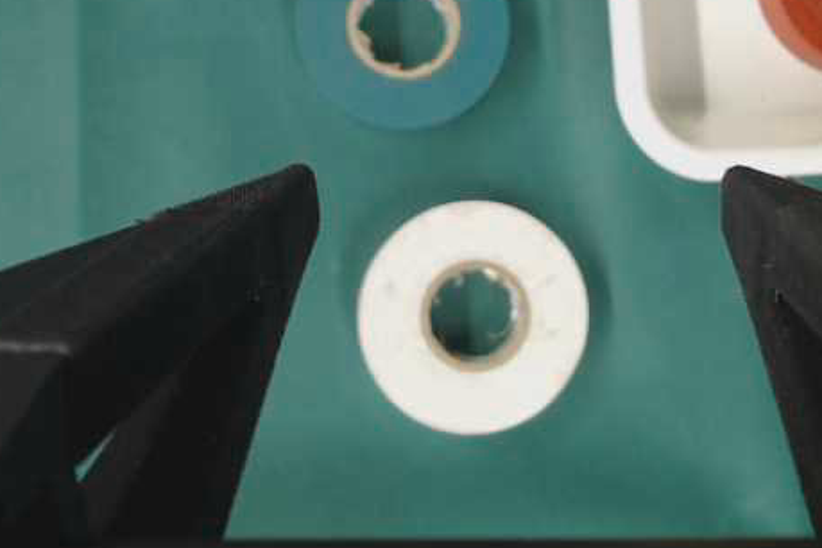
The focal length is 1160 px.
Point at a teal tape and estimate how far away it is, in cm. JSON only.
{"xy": [405, 101], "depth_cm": 38.1}
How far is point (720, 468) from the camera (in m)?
0.398
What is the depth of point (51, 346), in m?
0.090
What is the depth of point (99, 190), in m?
0.376
